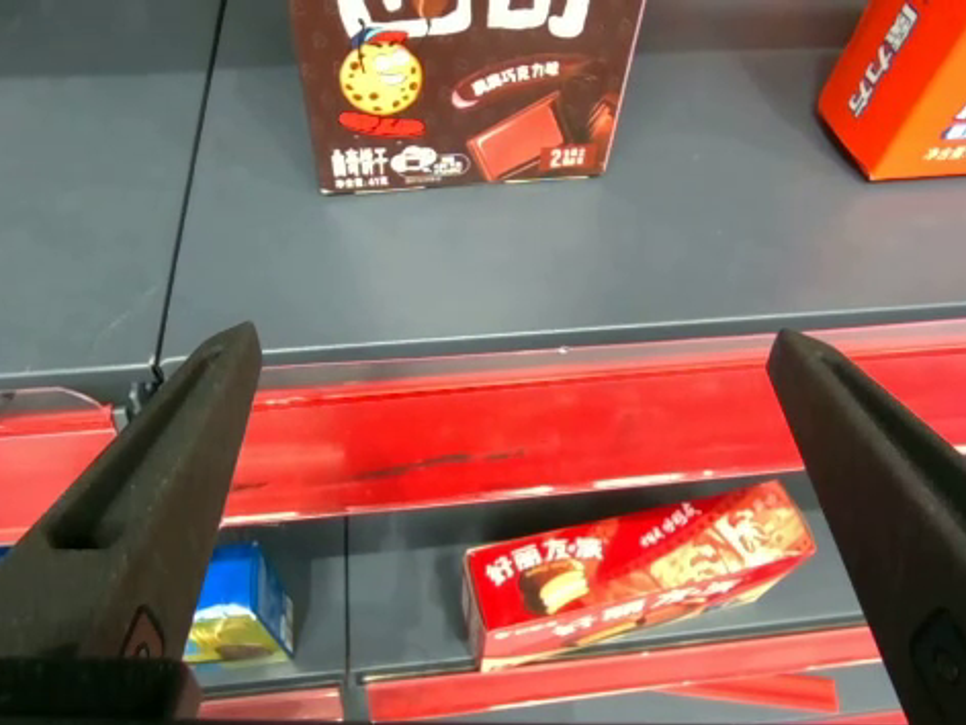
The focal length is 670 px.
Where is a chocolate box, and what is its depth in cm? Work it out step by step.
Position in the image: (463, 91)
Opposite edges: (305, 96), (621, 96)
Size in pixels = 621 - 305 = 316 px
True size ~ 8.8 cm
Distance from the camera = focal length * true size / size in pixels = 670 * 8.8 / 316 = 18.7 cm
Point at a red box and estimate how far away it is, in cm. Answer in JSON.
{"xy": [572, 584], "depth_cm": 45.0}
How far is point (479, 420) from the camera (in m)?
0.182
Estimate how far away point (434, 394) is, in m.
0.175
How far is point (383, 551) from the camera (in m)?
0.567
